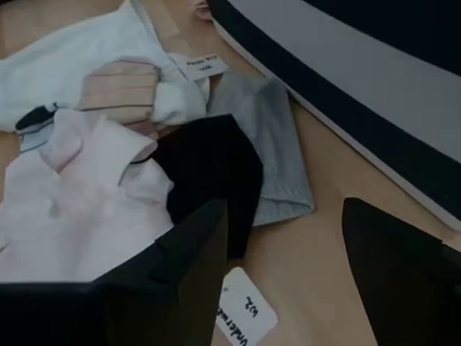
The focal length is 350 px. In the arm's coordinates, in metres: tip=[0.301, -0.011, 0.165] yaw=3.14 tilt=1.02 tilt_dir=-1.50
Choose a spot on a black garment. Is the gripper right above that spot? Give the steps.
Black garment: pixel (216, 167)
Going straight down, the gripper lands at: (293, 327)
Offset right in the picture ≈ -0.052 m
Offset up in the picture ≈ 0.108 m
Picture right, in the arm's axes = (cos(yaw), sin(yaw)) = (cos(3.14), sin(3.14)) = (-1.000, 0.002)
Picture up, in the arm's axes = (-sin(yaw), cos(yaw)) = (-0.002, -1.000)
Move = offset right × picture right + offset up × picture up = -0.052 × (-1.000, 0.002) + 0.108 × (-0.002, -1.000) = (0.052, -0.108) m
Goal = tip + move = (0.301, -0.011) + (0.052, -0.108) = (0.353, -0.119) m
Length of the move = √(0.052² + (-0.108)²) = 0.120 m
Lined up (within 0.02 m)? 0.120 ≥ 0.02, so no
